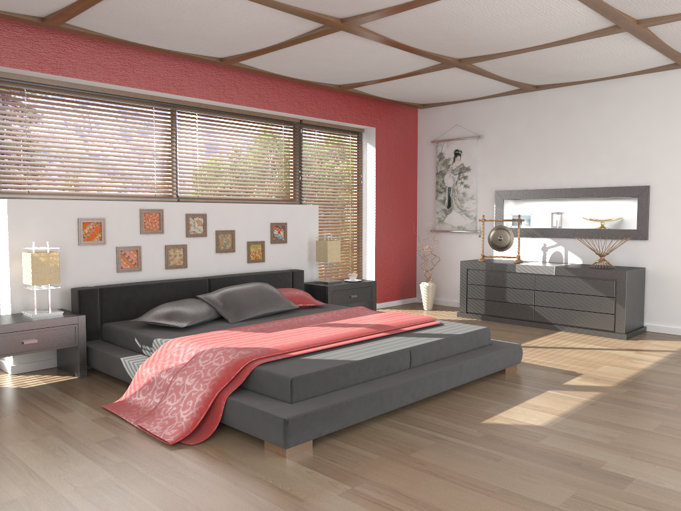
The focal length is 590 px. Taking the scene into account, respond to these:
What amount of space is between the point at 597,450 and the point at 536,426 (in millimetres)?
366

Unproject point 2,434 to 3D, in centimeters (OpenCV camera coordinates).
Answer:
(-168, 89, 293)

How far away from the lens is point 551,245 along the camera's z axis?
20.4 feet

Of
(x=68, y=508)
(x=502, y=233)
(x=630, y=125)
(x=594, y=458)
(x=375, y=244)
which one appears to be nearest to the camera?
(x=68, y=508)

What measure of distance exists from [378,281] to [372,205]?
88cm

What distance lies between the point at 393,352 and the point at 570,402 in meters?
1.08

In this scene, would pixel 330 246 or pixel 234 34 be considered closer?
pixel 234 34

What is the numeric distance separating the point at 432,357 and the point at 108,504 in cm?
205

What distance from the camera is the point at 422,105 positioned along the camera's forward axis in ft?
22.6

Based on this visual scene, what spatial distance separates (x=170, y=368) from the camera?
3.32m

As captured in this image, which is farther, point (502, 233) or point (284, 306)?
point (502, 233)

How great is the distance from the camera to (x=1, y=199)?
4.06m

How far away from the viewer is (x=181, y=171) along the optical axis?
5.23 metres

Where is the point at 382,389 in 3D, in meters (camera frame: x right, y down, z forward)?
(0.22, 0.70, 3.08)

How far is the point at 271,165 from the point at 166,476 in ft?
13.1

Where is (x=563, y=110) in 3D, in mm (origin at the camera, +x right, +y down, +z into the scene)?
(2287, -1490, 6045)

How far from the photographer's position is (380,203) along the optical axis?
6.89m

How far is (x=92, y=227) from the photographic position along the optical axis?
4400 millimetres

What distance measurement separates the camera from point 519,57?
187 inches

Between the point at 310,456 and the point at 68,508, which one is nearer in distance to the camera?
the point at 68,508

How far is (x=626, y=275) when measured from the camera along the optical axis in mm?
5160

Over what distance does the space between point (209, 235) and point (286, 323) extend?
56.6 inches

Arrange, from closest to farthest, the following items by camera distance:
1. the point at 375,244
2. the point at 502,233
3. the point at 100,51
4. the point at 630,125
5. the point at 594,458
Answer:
1. the point at 594,458
2. the point at 100,51
3. the point at 630,125
4. the point at 502,233
5. the point at 375,244
